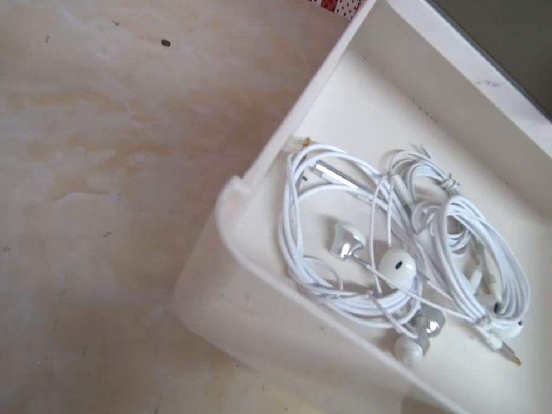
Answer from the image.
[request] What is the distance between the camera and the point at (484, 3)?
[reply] 14.6 cm
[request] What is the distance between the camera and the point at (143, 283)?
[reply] 20.0 cm
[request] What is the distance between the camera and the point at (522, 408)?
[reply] 16.5 cm
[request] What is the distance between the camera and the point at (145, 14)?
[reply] 30.0 cm
